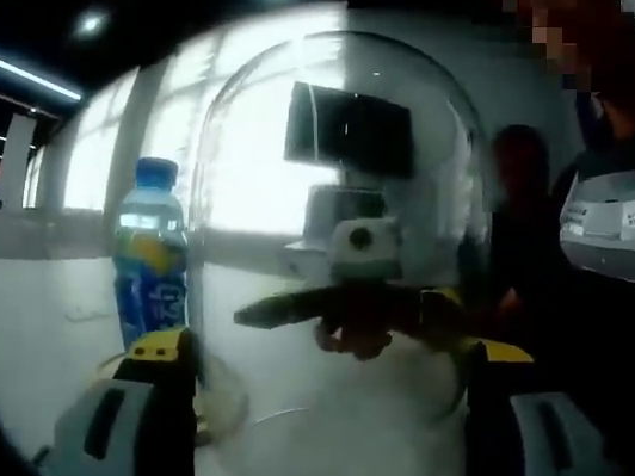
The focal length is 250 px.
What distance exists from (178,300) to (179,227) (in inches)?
2.33

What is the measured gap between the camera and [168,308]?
0.169 meters

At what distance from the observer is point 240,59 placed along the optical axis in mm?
1585

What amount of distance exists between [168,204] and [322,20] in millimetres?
2092

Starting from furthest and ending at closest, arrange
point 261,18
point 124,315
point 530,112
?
1. point 261,18
2. point 530,112
3. point 124,315

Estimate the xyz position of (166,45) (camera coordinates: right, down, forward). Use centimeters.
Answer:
(-177.8, -213.0, 183.4)

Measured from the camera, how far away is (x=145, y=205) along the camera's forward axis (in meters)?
0.159

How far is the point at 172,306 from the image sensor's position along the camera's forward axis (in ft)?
0.566

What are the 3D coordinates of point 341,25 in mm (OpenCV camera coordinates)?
(156, -1590, 1388)

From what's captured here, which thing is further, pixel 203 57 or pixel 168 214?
pixel 203 57

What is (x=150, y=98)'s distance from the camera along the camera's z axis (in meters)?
1.819

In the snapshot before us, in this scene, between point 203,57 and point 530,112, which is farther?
point 203,57

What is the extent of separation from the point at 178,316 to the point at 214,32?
2683 millimetres

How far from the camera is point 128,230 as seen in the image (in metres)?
0.154

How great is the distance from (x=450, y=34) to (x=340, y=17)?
2.803ft

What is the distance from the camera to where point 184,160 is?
1.666 m

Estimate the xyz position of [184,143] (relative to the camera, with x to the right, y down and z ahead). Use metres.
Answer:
(-1.053, -0.718, 1.675)

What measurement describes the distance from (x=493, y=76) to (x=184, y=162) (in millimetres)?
2268

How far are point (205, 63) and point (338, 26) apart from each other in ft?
3.892

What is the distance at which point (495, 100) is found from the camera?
3.493 ft

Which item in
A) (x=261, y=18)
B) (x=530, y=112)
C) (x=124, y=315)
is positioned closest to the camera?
(x=124, y=315)

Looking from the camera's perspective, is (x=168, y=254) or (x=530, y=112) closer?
(x=168, y=254)

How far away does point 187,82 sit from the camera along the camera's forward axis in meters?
1.711
